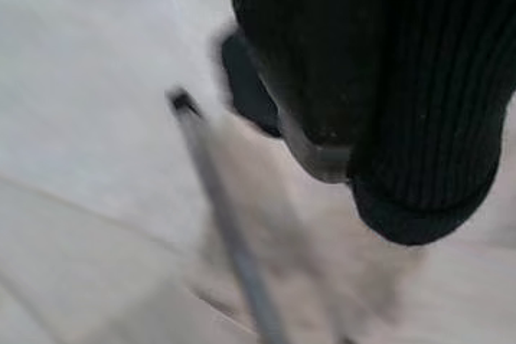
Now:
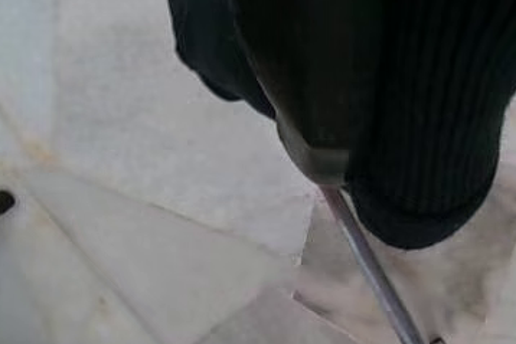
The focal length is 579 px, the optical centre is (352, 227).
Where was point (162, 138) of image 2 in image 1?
[47, 123]
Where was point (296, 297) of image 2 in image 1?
[196, 292]
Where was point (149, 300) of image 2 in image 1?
[41, 291]
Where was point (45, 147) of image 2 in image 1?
out of view
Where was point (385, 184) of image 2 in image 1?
on the gripper
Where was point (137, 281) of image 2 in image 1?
[28, 271]
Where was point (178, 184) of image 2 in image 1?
[66, 172]
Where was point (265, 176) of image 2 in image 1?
[159, 166]
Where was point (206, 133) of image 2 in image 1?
[95, 119]
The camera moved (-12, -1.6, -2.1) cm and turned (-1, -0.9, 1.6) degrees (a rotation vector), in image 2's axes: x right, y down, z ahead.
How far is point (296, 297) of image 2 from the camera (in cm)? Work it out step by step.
Match in image 1: (196, 292)
Lens distortion: small
Without the rotation = (196, 292) rotated by (1, 0.9, -1.6) degrees = (208, 286)
Shift in x = 208 − 296 = -88 px
Pixels from centre = 208 − 352 = -144 px
Depth = (focal length × move right − pixels from centre × move ahead) / shift = (579 × (-12) − (-144) × (-2.1)) / (-88) = (-6948 − 302.4) / (-88) = -7250.4 / (-88) = 82.4 cm
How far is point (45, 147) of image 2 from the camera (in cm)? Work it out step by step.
Match in image 1: out of view, so can't triangulate
Depth by eye ≈ 67.1 cm
